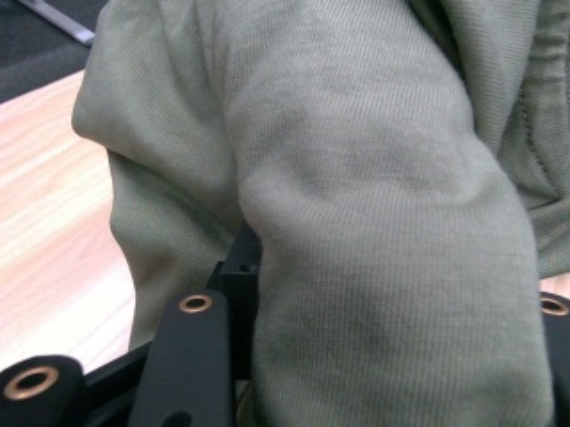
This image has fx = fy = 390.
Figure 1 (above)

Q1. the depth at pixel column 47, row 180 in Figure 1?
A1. around 12.6 in

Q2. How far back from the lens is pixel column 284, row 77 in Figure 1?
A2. around 2.9 in

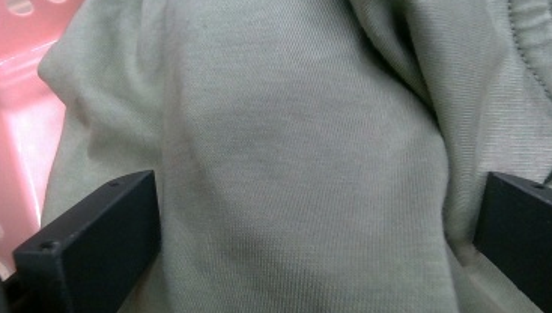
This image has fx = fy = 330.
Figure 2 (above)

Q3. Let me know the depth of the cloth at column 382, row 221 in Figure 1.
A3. around 2.4 in

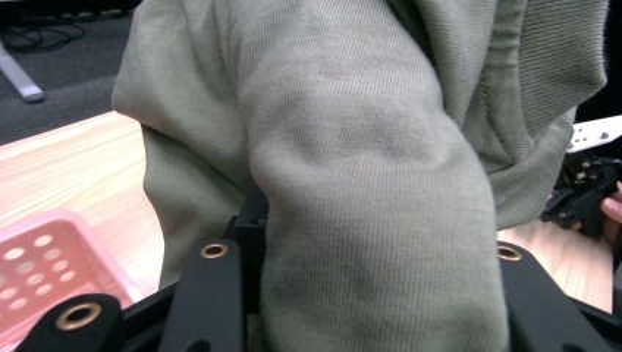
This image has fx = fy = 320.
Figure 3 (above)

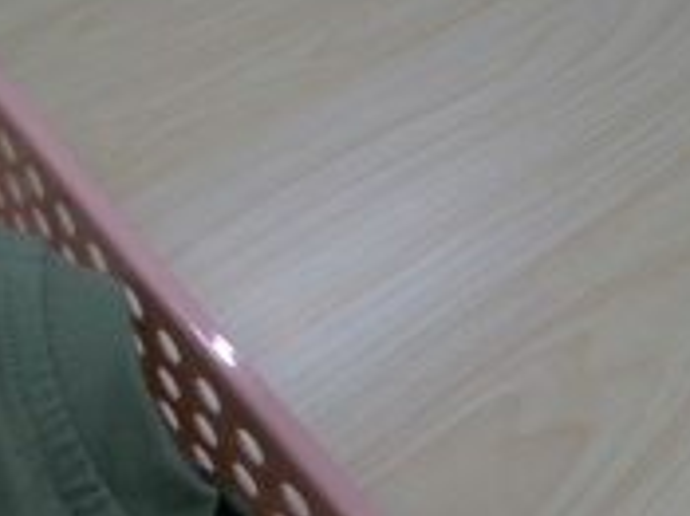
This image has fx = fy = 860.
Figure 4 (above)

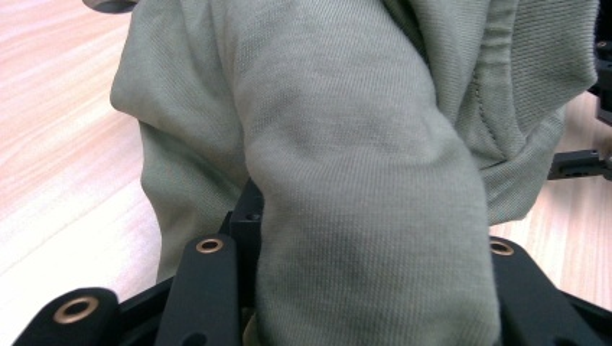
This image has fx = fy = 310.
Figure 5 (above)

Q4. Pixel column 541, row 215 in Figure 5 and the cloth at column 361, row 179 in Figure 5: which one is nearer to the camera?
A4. the cloth at column 361, row 179 in Figure 5

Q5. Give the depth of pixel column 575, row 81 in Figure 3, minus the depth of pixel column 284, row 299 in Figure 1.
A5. 0.9 in

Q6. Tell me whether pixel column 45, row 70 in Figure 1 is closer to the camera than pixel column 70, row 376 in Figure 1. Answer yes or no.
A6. no

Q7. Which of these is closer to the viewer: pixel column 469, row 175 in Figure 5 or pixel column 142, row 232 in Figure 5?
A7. pixel column 469, row 175 in Figure 5

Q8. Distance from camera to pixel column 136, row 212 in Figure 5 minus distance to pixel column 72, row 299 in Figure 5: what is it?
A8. around 4.4 in

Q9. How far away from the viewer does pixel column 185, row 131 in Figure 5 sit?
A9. around 4.5 in

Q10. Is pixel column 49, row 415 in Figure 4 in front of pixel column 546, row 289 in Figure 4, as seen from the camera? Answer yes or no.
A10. yes

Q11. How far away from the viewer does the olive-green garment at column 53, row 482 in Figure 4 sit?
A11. around 6.7 in

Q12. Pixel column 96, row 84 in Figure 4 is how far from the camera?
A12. around 13.4 in

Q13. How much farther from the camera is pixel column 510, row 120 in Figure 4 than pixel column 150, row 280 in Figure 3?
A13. 3.2 in

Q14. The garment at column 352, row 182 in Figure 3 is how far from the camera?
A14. around 2.4 in

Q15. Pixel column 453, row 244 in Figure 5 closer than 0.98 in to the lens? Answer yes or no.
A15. no

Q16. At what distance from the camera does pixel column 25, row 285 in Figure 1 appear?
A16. around 10.5 in

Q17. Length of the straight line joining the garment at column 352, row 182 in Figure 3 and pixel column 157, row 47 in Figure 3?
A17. around 3.9 in

